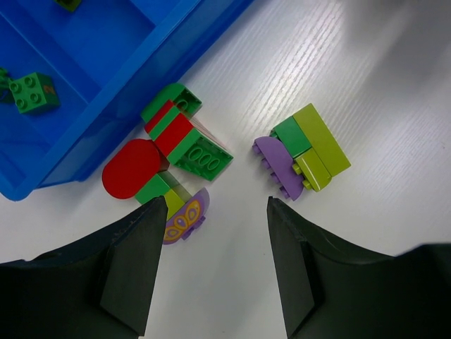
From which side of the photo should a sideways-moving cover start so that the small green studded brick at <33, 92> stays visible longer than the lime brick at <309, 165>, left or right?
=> Right.
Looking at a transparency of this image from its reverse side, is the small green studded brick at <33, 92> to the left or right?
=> Right.
